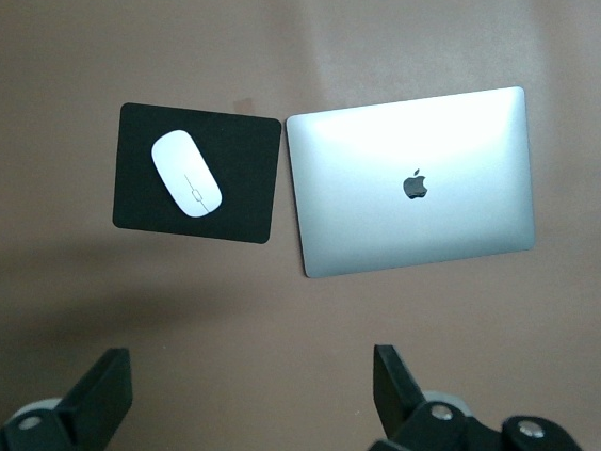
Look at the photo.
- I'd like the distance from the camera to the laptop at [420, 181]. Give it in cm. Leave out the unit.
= 52.5
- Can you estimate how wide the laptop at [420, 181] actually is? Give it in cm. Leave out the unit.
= 20.8
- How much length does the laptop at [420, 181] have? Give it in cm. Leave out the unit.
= 30.1
